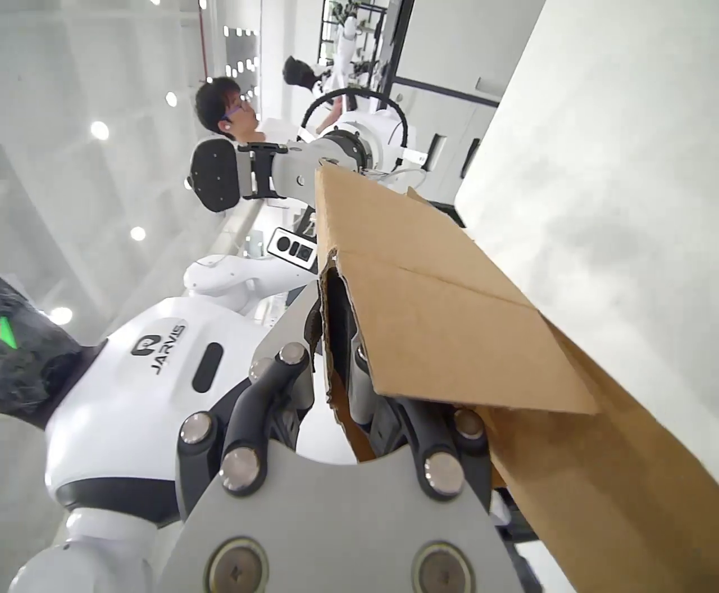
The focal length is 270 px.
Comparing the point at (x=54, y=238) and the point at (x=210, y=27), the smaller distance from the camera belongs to the point at (x=54, y=238).
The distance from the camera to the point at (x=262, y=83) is 5.6 metres.
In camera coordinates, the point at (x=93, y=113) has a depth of 3.2 metres.
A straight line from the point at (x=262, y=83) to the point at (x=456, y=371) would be 7.3 metres long.
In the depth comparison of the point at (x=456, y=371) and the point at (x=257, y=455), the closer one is the point at (x=257, y=455).
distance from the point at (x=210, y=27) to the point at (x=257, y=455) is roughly 7.2 metres
